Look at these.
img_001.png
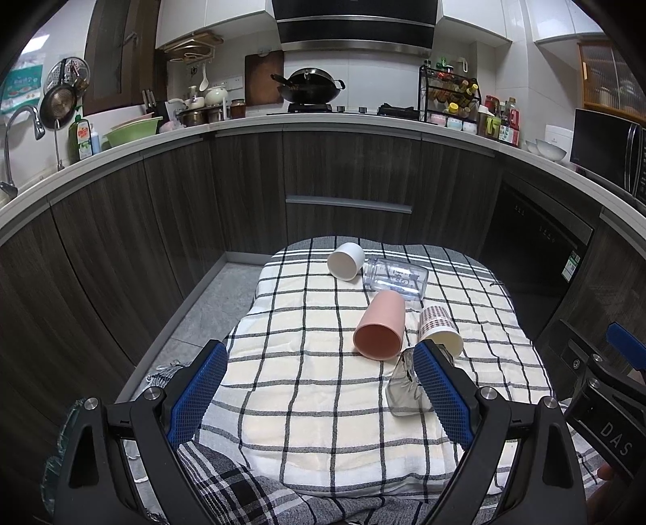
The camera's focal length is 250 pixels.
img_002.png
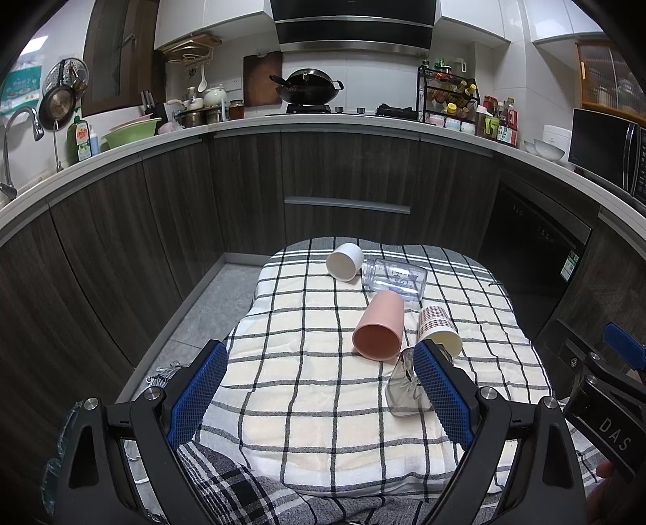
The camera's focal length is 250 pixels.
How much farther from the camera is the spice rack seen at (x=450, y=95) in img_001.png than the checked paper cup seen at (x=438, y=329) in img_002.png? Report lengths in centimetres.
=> 64.9
